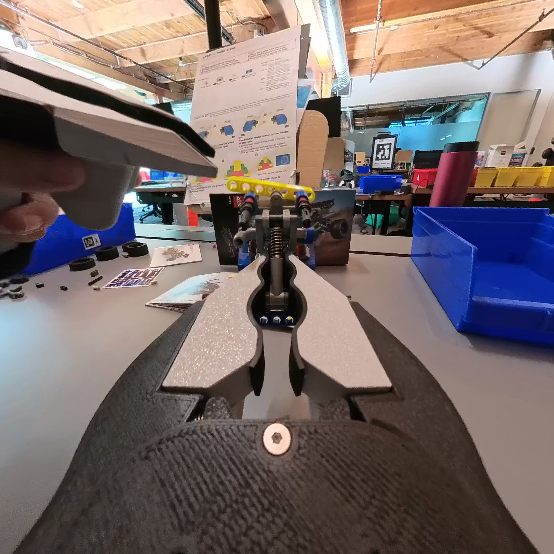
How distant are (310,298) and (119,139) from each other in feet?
0.339

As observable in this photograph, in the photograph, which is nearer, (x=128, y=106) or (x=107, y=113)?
(x=107, y=113)

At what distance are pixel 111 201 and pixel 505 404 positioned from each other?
0.313m

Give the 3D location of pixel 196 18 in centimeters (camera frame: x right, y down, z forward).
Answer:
(-144.8, -462.7, 415.8)

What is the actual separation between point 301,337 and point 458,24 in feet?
24.305

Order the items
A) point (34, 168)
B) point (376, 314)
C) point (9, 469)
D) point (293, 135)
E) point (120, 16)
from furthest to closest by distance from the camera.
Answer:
point (120, 16) → point (293, 135) → point (376, 314) → point (9, 469) → point (34, 168)

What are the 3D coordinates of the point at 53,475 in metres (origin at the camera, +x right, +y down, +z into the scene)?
(-0.146, 0.129, 0.152)

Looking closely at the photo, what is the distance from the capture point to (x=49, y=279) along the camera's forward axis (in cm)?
43.8

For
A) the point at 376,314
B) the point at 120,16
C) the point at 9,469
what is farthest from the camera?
the point at 120,16

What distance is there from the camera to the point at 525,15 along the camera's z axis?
13.502 feet

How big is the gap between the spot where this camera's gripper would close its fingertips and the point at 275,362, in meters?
0.131

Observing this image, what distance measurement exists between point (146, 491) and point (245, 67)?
0.775 m

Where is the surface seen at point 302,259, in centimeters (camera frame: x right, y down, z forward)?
(1.8, -1.2, 16.3)

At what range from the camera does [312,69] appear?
4580 millimetres

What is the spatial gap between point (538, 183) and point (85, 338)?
216.0cm

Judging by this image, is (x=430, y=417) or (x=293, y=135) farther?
(x=293, y=135)

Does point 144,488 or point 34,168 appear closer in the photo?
point 144,488

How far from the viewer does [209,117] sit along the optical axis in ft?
1.918

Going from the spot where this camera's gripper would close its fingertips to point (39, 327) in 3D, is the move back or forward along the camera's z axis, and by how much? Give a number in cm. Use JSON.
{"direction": "forward", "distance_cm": 14.9}

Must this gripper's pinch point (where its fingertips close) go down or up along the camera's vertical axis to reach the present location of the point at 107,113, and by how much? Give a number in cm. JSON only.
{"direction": "up", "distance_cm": 5.4}

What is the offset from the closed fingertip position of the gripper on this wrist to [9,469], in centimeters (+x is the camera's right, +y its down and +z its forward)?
(-17.9, 14.3, 0.3)

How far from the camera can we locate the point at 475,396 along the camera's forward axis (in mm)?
196

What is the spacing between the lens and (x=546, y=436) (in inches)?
6.52

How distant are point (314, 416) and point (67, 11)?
23.073 feet

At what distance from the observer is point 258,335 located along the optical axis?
79mm

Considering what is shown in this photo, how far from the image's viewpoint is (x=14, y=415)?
0.190 m

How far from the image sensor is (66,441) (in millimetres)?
171
